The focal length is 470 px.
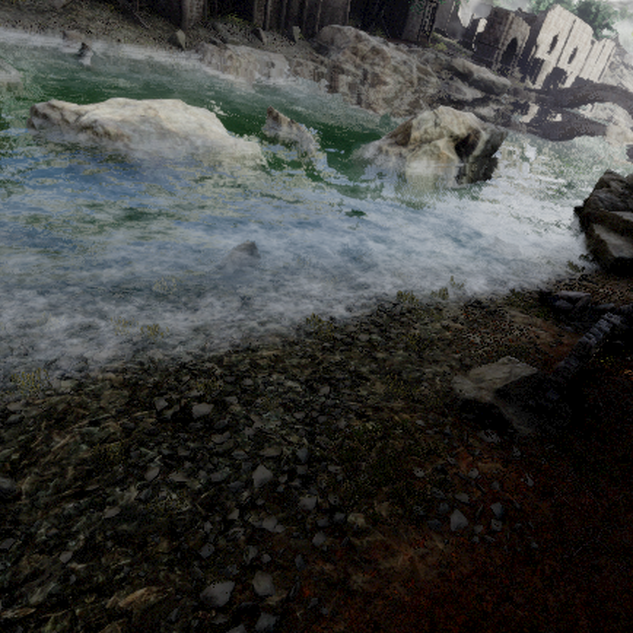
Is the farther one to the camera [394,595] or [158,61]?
[158,61]

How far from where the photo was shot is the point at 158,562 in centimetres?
420

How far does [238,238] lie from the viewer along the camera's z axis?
12553 millimetres

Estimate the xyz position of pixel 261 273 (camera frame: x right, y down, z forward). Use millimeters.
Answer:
(-1163, -982, 10557)

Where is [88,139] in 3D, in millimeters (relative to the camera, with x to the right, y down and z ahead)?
(-6456, -5125, 13993)

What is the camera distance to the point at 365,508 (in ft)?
15.0

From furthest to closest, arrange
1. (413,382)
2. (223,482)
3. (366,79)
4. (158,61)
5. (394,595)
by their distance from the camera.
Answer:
(366,79), (158,61), (413,382), (223,482), (394,595)

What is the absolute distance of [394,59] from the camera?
36768mm

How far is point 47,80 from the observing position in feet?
66.2

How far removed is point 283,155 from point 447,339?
543 inches

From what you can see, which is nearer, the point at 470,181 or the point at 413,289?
the point at 413,289

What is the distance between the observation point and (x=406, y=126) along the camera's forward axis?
61.9 ft

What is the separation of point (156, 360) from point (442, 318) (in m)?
5.20

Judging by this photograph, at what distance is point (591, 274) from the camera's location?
12.4m

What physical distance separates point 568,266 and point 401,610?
12140 millimetres

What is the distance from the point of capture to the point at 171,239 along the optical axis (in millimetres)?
11769

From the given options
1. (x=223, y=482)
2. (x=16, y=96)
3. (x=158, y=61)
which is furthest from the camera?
(x=158, y=61)

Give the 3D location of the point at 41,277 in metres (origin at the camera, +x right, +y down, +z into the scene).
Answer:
(-5.05, -0.75, 9.30)

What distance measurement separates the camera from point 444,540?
170 inches

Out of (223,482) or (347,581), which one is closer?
(347,581)

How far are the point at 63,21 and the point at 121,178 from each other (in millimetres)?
17902

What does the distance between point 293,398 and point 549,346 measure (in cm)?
493

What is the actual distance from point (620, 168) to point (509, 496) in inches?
1378
